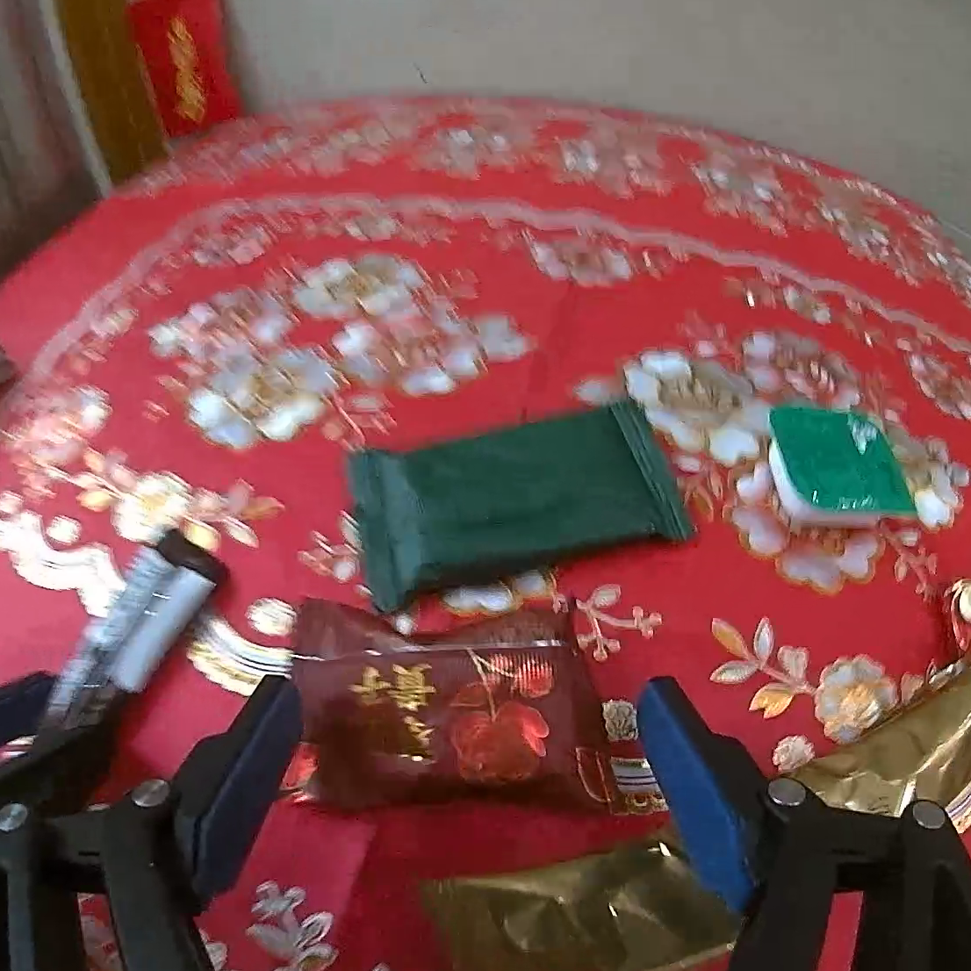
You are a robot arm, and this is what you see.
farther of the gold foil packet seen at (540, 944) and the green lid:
the green lid
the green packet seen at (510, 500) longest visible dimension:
9.3 cm
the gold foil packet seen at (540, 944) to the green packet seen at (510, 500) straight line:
11.3 cm
